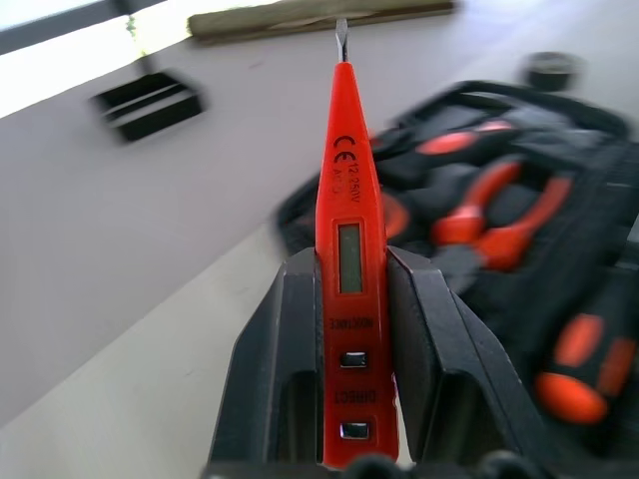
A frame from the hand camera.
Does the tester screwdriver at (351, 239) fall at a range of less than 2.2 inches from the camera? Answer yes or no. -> No
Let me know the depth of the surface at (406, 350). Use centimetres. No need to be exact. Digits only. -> 7
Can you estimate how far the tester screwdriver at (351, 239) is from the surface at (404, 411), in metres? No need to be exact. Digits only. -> 0.04
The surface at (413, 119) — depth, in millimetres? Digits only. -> 287
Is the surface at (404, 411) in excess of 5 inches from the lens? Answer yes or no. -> No
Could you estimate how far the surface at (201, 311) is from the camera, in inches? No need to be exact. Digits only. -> 9
